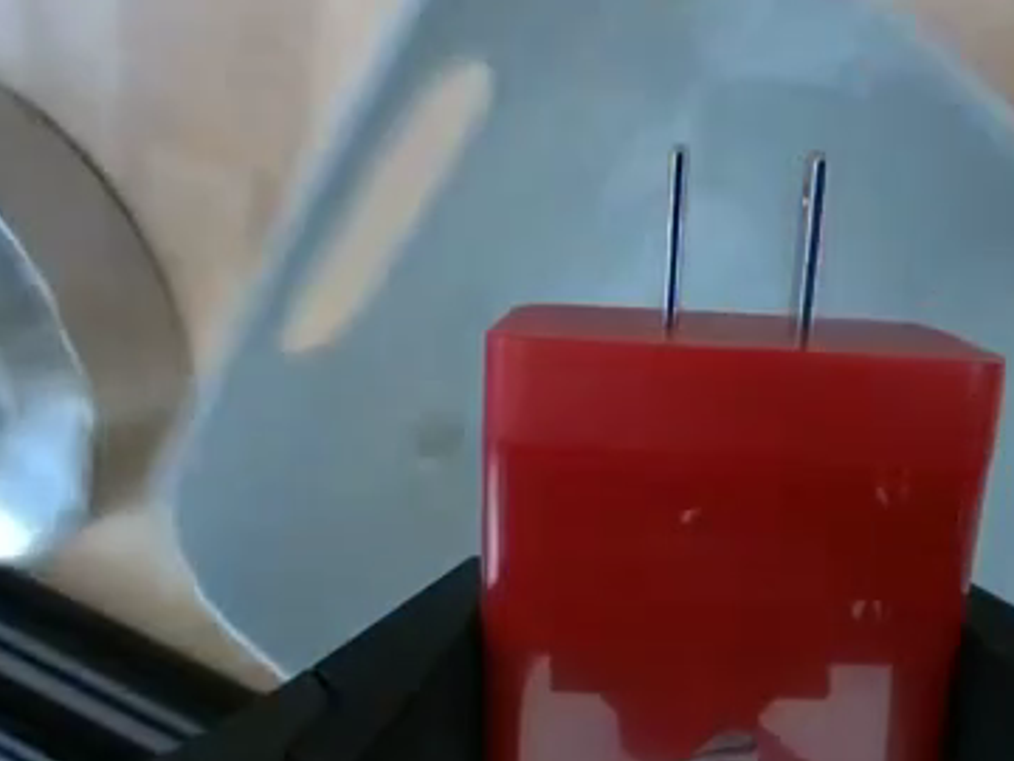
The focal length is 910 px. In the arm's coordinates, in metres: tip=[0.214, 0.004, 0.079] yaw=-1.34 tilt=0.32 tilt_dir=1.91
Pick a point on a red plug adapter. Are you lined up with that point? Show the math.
Red plug adapter: pixel (728, 601)
Spot straight below the gripper: (692, 599)
Gap right in the picture ~ 0.009 m
Gap up in the picture ~ 0.014 m
Picture right, in the arm's axes = (cos(yaw), sin(yaw)) = (cos(-1.34), sin(-1.34)) = (0.229, -0.973)
Picture up, in the arm's axes = (-sin(yaw), cos(yaw)) = (0.973, 0.229)
Move = gap right * picture right + gap up * picture up = 0.009 * (0.229, -0.973) + 0.014 * (0.973, 0.229) = (0.016, -0.006) m
Target = tip + move = (0.214, 0.004) + (0.016, -0.006) = (0.230, -0.002) m
Length of the move = sqrt(0.016**2 + (-0.006)**2) = 0.017 m
Lined up (within 0.02 m)? 0.017 < 0.02, so yes
